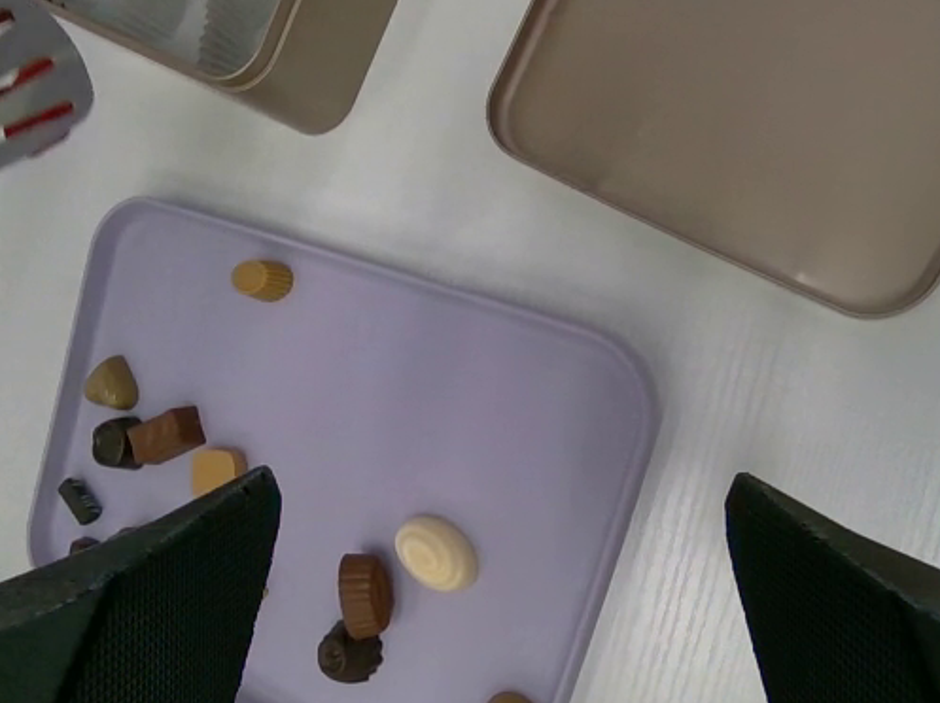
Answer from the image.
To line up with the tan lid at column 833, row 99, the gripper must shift right.
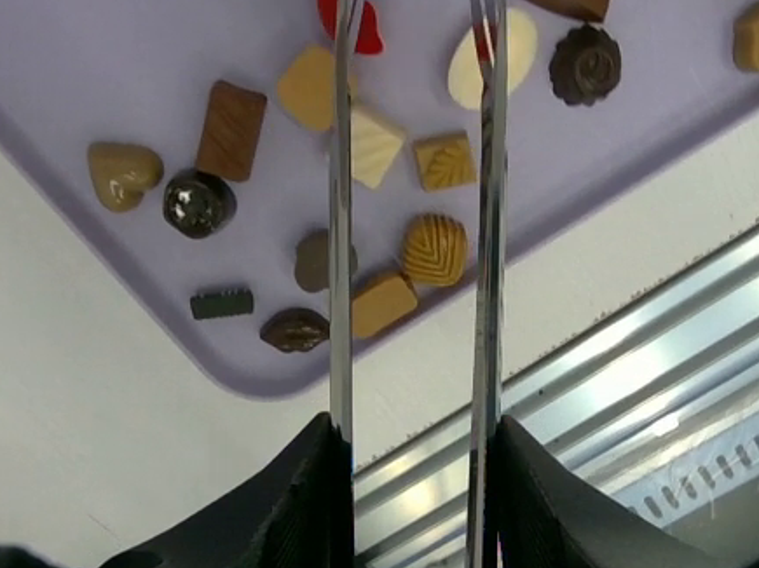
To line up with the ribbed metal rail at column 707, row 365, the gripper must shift right.
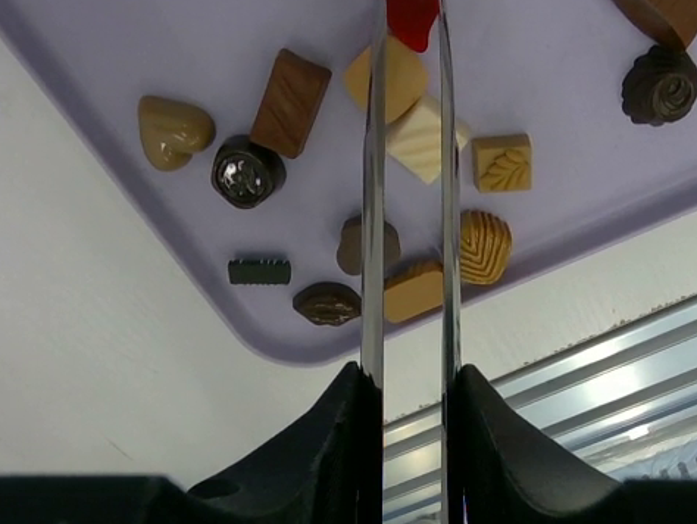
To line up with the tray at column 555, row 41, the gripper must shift right.
